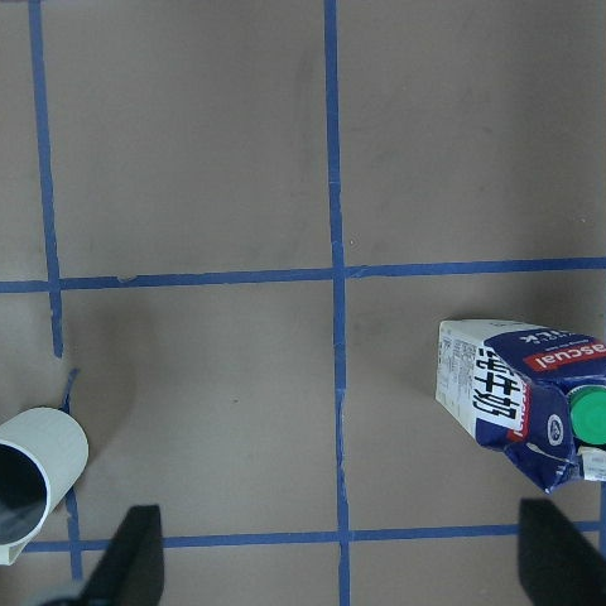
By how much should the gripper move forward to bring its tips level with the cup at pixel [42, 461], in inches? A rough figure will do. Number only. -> 10
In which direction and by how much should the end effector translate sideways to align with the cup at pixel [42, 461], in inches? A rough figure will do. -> left by 8
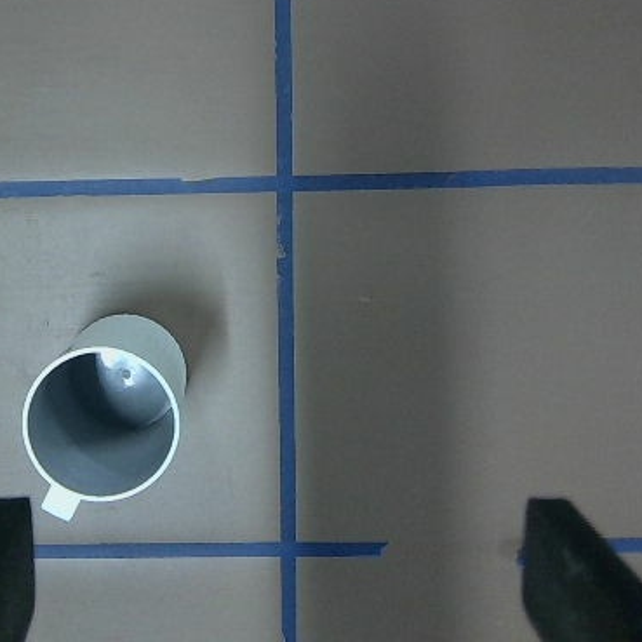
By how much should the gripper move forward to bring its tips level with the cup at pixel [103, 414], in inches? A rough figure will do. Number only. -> 14
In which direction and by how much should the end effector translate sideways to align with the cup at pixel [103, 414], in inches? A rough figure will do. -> left by 3
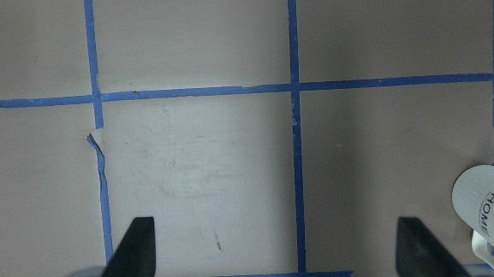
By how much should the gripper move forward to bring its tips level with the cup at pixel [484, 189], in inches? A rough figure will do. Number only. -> 11
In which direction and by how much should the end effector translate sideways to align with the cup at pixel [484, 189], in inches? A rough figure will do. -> right by 10
